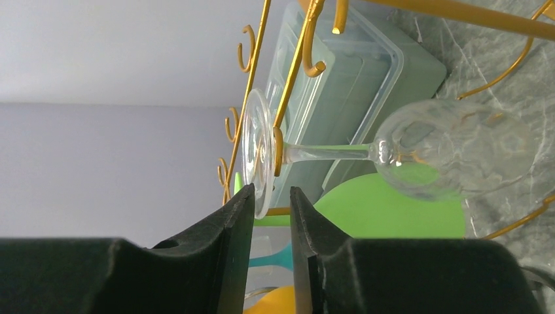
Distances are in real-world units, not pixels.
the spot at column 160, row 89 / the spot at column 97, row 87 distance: 14.6 centimeters.
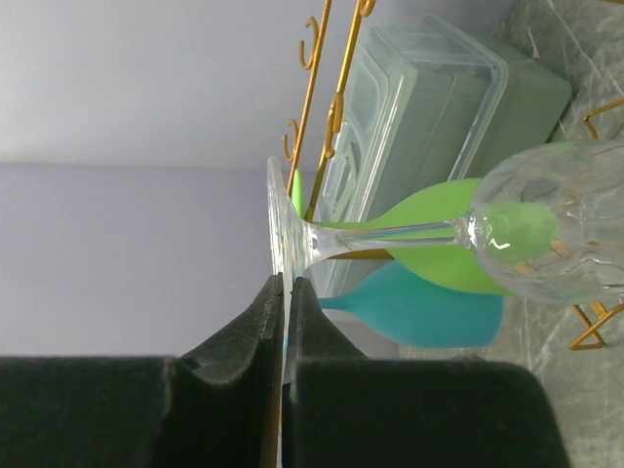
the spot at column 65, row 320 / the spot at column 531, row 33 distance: 87.6 centimeters.
